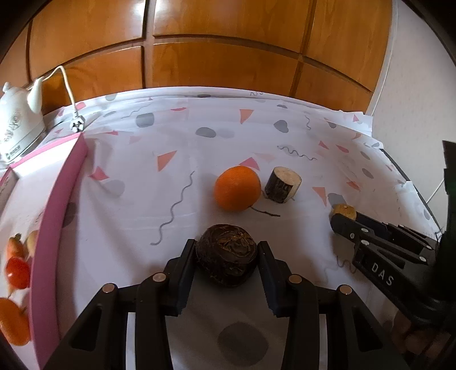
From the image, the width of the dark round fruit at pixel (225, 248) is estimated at 0.040 metres.
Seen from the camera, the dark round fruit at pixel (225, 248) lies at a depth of 0.103 metres.
